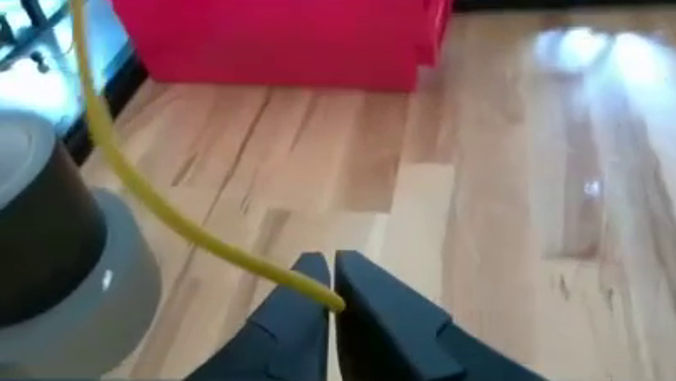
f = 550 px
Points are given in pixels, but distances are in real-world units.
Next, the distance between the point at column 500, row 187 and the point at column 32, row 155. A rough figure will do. As the crow flies, the point at column 500, row 187 to the point at column 32, row 155 is 12in.
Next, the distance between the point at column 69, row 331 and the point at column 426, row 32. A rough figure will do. As the crow flies, the point at column 69, row 331 to the point at column 426, row 32 is 13in.
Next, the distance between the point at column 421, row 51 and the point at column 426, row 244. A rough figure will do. As the crow flies, the point at column 421, row 51 to the point at column 426, row 244 is 7in.
